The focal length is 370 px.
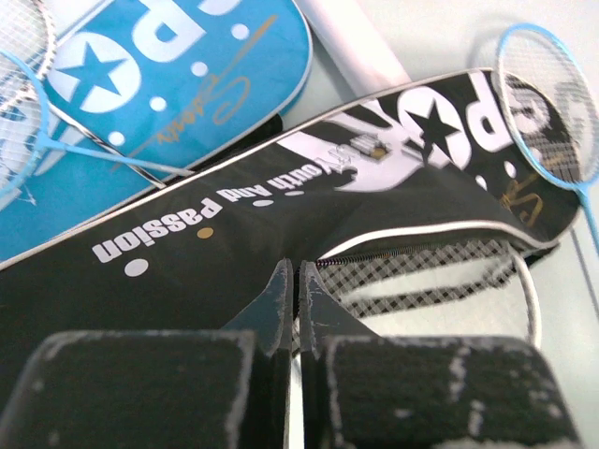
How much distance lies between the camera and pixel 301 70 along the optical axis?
0.453 meters

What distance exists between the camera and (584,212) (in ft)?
1.631

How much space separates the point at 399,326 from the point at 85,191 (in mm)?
383

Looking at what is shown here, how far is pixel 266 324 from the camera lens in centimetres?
8.6

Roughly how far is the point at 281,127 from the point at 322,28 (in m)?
0.134

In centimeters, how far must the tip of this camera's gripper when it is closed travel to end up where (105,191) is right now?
32.9

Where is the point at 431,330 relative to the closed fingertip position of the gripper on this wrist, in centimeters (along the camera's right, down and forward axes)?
(15.8, 10.9, 28.5)

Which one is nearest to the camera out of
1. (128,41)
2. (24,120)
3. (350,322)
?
(350,322)

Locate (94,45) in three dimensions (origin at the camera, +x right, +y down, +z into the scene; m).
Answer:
(-0.242, -0.210, 0.425)

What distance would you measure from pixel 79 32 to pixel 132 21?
0.061m

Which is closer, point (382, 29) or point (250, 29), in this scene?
point (250, 29)

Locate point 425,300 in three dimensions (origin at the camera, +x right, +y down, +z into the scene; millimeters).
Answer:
(149, 91, 437)

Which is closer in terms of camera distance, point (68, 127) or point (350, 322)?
point (350, 322)

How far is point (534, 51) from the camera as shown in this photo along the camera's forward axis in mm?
541

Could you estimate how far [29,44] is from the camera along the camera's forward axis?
1.355 feet

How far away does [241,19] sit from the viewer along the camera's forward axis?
456 mm

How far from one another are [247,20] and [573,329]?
57.6 cm

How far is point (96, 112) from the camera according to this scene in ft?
1.348

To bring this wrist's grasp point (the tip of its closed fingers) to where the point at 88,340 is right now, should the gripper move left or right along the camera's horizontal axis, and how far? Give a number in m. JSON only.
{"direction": "left", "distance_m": 0.019}

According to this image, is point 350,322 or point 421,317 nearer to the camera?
point 350,322

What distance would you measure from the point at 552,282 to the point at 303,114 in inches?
15.44

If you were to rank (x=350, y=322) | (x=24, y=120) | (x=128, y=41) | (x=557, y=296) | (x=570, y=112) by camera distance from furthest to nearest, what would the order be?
1. (x=570, y=112)
2. (x=557, y=296)
3. (x=128, y=41)
4. (x=24, y=120)
5. (x=350, y=322)

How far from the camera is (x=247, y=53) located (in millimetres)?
451

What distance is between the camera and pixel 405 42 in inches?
20.00

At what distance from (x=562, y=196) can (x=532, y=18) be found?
292 mm

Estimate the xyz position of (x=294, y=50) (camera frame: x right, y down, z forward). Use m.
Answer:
(-0.009, -0.218, 0.457)

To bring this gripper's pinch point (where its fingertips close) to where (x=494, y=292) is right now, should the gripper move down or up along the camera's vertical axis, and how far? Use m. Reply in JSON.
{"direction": "down", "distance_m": 0.067}
